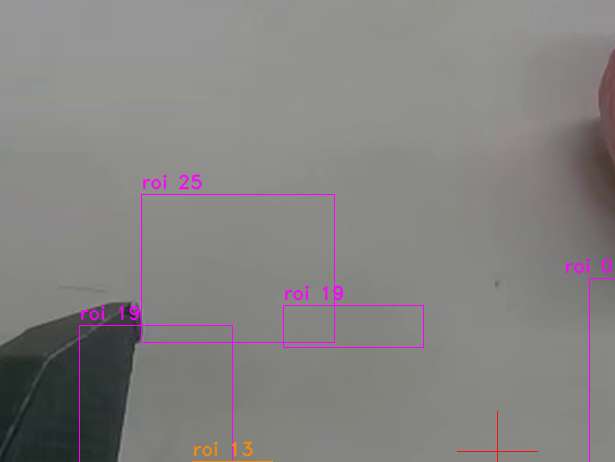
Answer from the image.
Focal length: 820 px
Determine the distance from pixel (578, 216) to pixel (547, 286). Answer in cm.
2.4 centimeters
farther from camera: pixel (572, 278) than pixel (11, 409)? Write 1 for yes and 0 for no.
1
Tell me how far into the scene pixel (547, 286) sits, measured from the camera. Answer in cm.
I'd say 20.7 centimeters.
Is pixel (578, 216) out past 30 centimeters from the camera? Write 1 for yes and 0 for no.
0
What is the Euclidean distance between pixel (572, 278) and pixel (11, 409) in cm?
Straight line: 16.9 centimeters.
